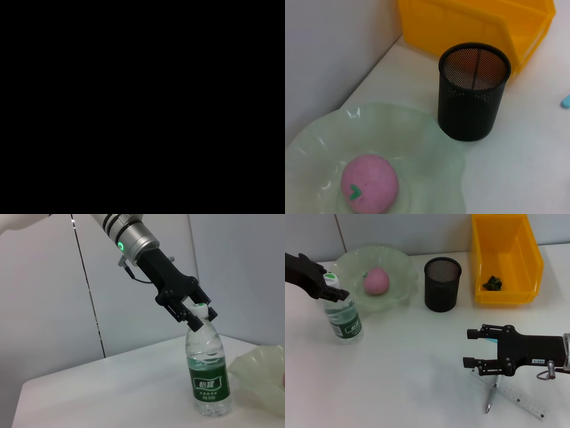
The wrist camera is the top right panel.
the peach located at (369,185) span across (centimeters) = 6.2
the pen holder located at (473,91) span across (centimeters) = 7.5
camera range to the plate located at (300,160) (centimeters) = 35.8
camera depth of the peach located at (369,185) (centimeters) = 32.2
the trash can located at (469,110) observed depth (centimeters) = 36.0
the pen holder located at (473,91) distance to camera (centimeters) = 32.9
